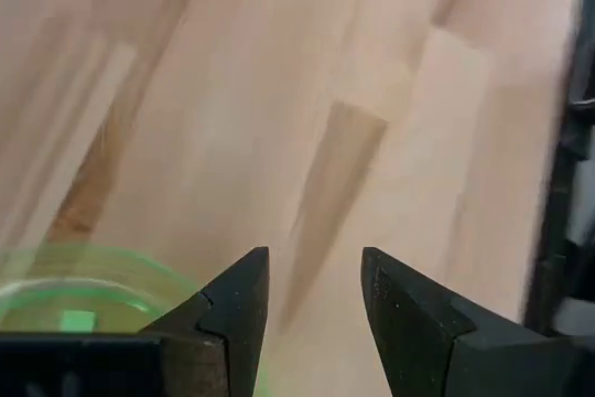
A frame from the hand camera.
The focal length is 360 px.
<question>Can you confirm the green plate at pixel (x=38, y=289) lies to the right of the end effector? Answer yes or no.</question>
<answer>No</answer>
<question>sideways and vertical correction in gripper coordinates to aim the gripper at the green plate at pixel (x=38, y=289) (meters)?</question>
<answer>Move 0.113 m left and 0.028 m down.</answer>
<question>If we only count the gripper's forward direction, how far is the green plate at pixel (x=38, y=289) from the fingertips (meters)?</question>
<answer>Looks like 0.027 m.</answer>
